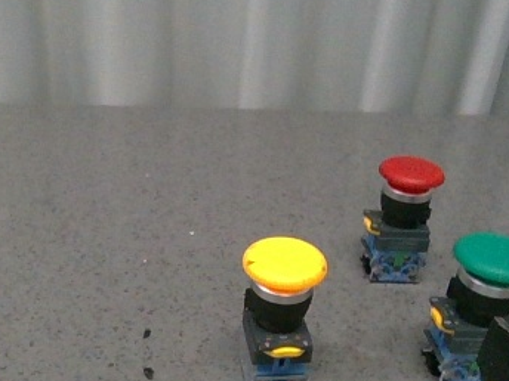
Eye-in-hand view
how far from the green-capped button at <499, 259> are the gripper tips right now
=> about 22.3 centimetres
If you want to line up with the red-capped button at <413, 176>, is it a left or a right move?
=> right
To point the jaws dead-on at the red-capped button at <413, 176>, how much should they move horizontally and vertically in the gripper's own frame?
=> right 13.6 centimetres, down 8.2 centimetres
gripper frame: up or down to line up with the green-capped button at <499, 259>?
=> down
